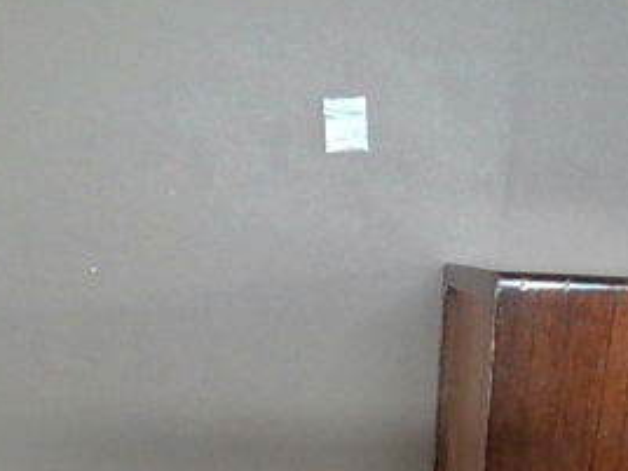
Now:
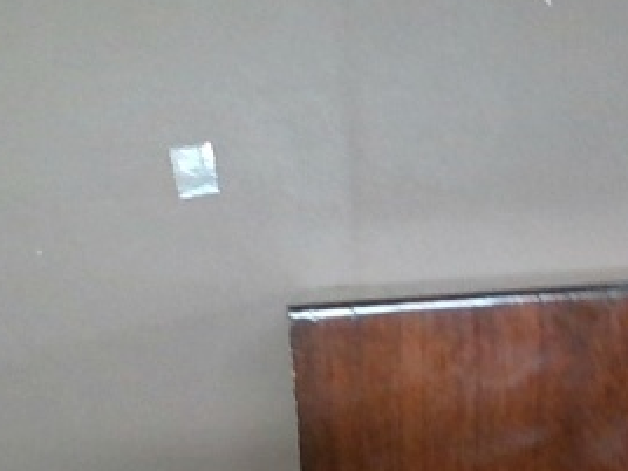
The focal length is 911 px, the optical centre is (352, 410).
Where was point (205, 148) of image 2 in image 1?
[359, 102]
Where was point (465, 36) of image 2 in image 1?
out of view
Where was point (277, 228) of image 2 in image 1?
[424, 195]
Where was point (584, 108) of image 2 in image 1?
out of view
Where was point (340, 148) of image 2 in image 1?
[501, 119]
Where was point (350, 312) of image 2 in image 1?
[564, 286]
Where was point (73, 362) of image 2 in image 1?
[193, 311]
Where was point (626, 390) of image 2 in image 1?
out of view
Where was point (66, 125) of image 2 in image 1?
[218, 61]
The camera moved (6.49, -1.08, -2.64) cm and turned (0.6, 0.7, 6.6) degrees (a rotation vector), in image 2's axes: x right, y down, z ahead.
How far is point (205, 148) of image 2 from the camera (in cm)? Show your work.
Match in image 1: (359, 102)
Lens distortion: small
Corrected for the turn = (359, 102) rotated by (-0.6, -0.7, -6.6) degrees = (313, 114)
Disparity in x = 313 - 205 = 108 px
Pixels from centre = 313 - 352 = -39 px
Depth = (focal length · move right - pixels from centre · move ahead) / disparity = (911 · 6.49 - (-39) · (-2.64)) / 108 = (5912.39 - 102.96) / 108 = 5809.43 / 108 = 53.8 cm
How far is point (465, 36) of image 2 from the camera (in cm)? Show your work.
Match in image 1: out of view, so can't triangulate
Depth by eye ≈ 52.9 cm
